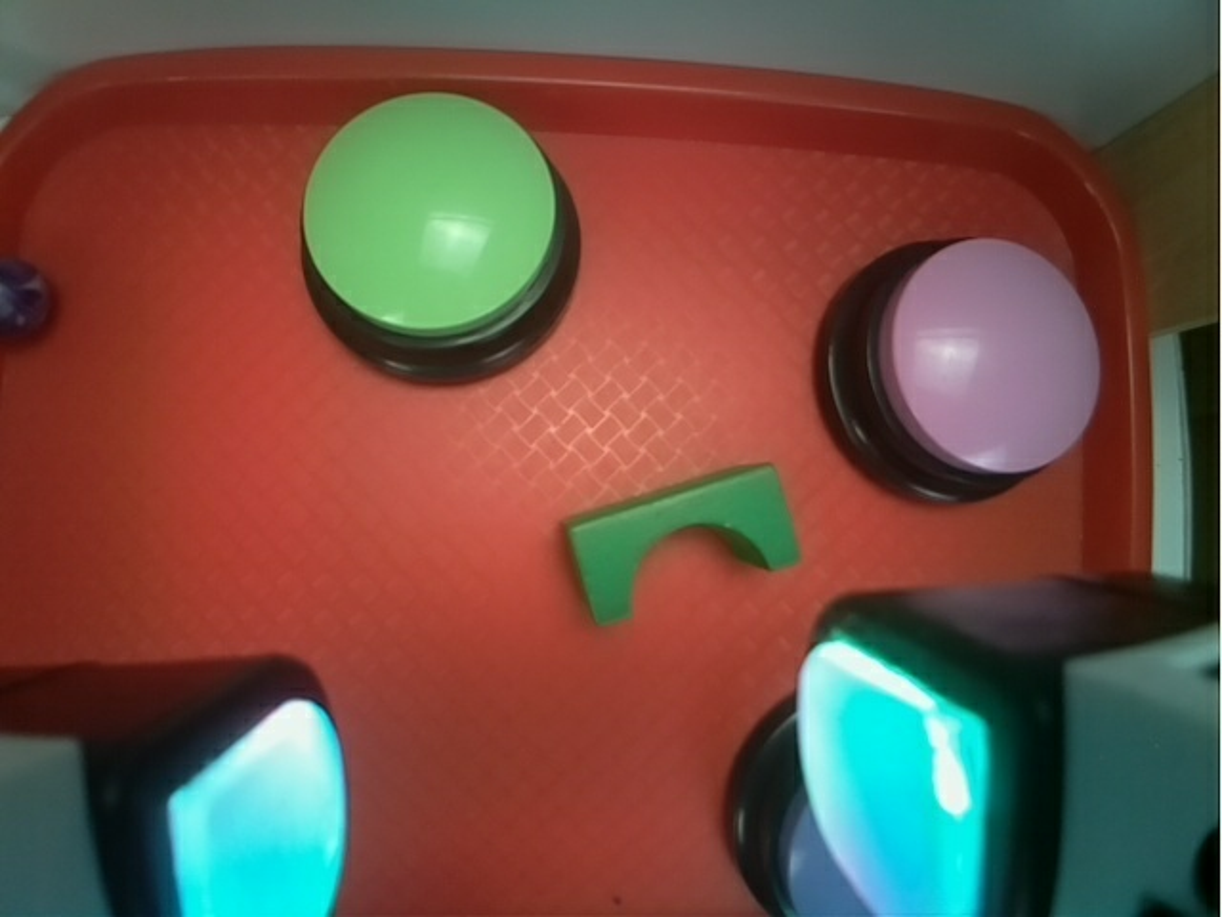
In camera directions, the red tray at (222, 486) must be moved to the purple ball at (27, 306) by 2.3 inches to the left, 2.2 inches up and 0.6 inches back.
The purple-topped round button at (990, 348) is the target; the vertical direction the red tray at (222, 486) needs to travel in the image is up.
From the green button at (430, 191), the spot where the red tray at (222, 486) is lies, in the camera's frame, 2.9 inches to the left, 3.2 inches down and 1.0 inches forward.
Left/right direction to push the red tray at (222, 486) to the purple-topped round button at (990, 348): right.
